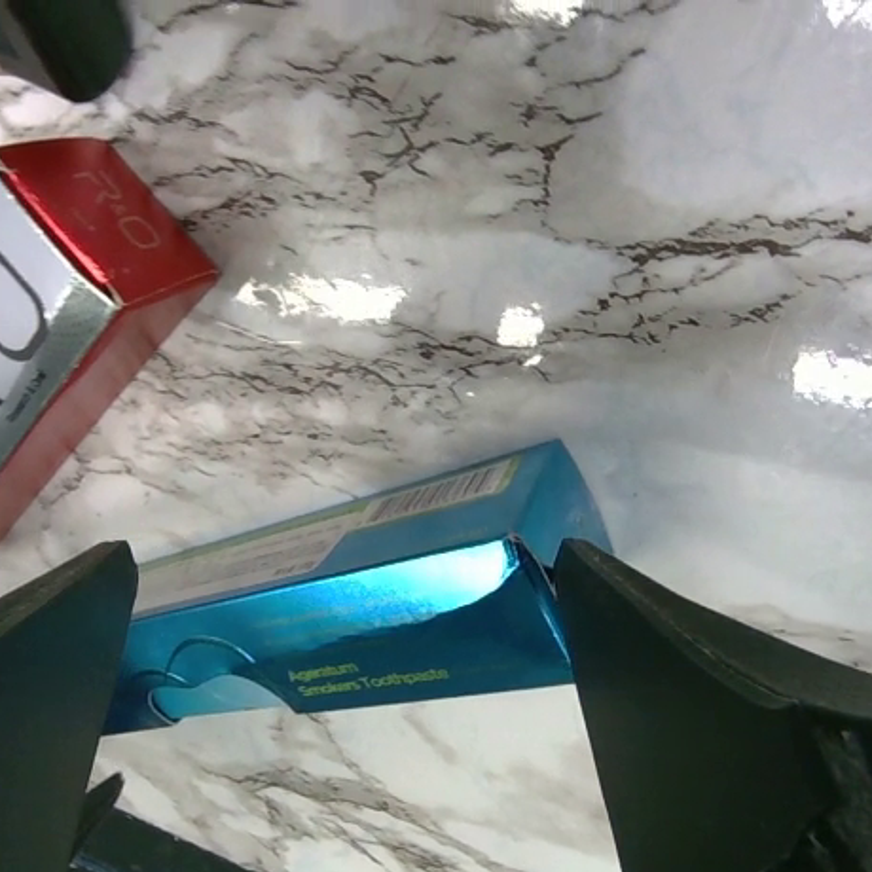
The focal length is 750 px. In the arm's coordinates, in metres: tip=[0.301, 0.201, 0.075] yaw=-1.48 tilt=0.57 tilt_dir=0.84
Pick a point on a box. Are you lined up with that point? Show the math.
Box: at (59, 275)
Spot straight below the gripper: (438, 437)
Error right in the image ≈ -0.076 m
Error up in the image ≈ 0.046 m
Image right, in the arm's axes = (cos(yaw), sin(yaw)) = (cos(-1.48), sin(-1.48)) = (0.091, -0.996)
Image up, in the arm's axes = (-sin(yaw), cos(yaw)) = (0.996, 0.091)
Move = error right × image right + error up × image up = -0.076 × (0.091, -0.996) + 0.046 × (0.996, 0.091) = (0.039, 0.080) m
Target = tip + move = (0.301, 0.201) + (0.039, 0.080) = (0.340, 0.281) m
Length of the move = √(0.039² + 0.080²) = 0.089 m
Lined up (within 0.02 m)? 0.089 ≥ 0.02, so no
